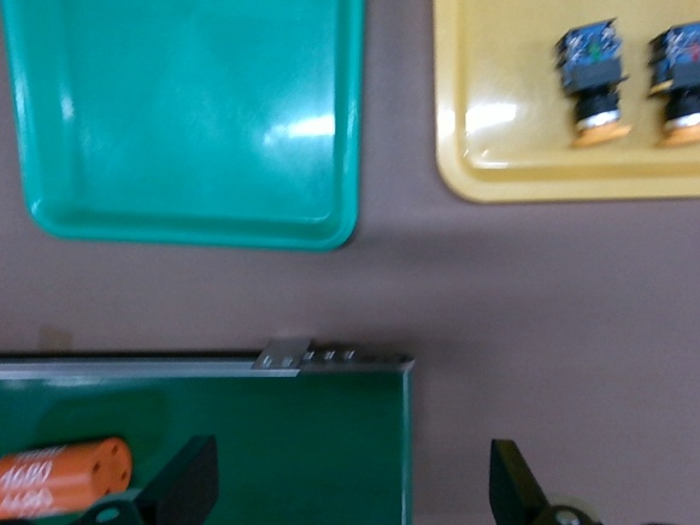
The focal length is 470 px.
How far must the end effector travel sideways and vertically to aim directly at the cylinder located at (52, 481), in cm? Answer in JSON. Use signs: + is right and down.
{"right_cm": -22, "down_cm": 9}

How far do I need to slide sideways to line up with the green tray located at (186, 116), in cm? Answer in JSON. Count right as positive.
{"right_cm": -14}

In the wrist image, what vertical offset does the green tray located at (186, 116) have from the end effector's pointing axis, in cm? Answer in JSON. Count down as positive.
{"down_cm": -16}

